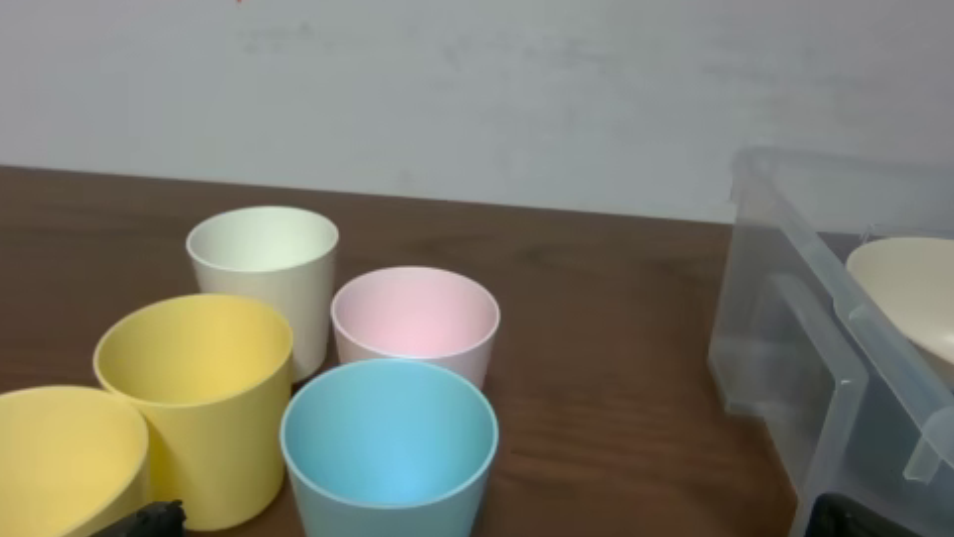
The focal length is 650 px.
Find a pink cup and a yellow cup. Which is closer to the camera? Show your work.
Pink cup: at (410, 312), depth ≈ 33.5 cm
Yellow cup: at (190, 359), depth ≈ 29.6 cm
Compare the depths: 29.6 < 33.5
Answer: yellow cup
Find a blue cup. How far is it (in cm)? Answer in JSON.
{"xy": [388, 425], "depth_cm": 27.3}
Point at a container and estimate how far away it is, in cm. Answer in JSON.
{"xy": [792, 306], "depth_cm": 28.6}
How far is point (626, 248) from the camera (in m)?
0.558
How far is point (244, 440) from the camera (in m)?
0.258
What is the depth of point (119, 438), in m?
0.231
